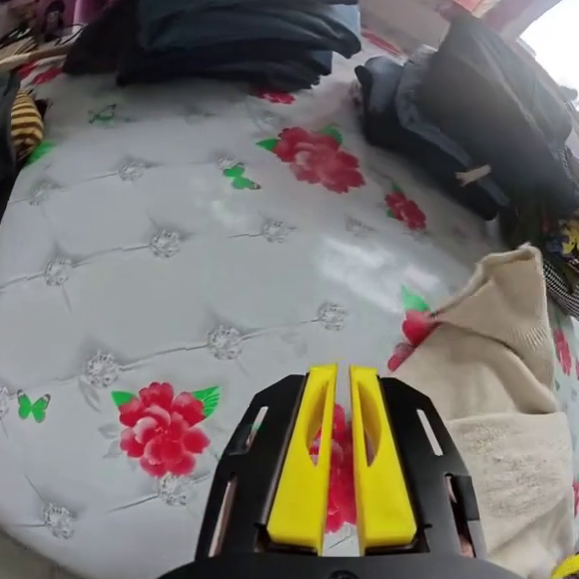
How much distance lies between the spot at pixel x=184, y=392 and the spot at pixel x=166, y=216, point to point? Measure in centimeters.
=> The distance is about 24.2 centimeters.
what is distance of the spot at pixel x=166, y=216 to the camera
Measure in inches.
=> About 15.3 inches.
